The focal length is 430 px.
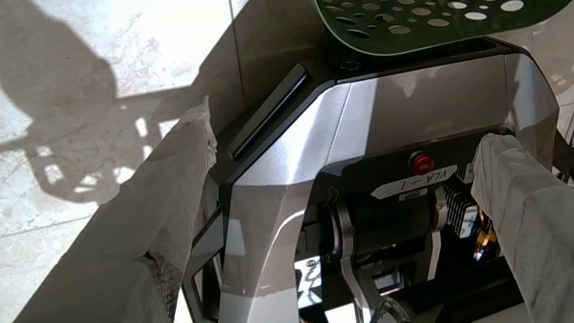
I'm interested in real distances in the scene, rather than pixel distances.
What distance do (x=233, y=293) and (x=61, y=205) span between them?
0.334 metres

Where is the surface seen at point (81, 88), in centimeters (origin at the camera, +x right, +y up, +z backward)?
(-28.2, 10.1, -61.5)

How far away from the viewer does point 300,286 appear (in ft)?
2.063

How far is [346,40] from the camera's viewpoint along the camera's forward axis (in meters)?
0.349

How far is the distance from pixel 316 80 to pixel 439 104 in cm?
14.4

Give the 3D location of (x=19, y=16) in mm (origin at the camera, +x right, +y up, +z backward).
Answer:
(-329, 179, -552)

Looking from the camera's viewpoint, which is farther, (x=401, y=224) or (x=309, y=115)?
(x=401, y=224)

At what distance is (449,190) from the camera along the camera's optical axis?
0.665 meters

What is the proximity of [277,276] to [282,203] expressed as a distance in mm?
107

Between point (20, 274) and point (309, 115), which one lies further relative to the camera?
point (20, 274)

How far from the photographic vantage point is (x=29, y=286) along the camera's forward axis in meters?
0.755

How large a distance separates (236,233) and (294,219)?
6.9 cm

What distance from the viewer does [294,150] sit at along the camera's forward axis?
17.97 inches

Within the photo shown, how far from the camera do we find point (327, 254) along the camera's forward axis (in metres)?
0.620

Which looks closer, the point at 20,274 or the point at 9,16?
the point at 9,16

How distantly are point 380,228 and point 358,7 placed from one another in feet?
1.000

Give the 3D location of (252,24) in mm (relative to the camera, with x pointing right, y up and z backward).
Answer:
(-48, 197, -630)

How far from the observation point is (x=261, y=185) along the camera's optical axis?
475 millimetres

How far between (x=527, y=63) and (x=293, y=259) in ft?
1.154

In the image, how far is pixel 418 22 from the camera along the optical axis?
0.398m

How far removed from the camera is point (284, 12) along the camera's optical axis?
0.633m
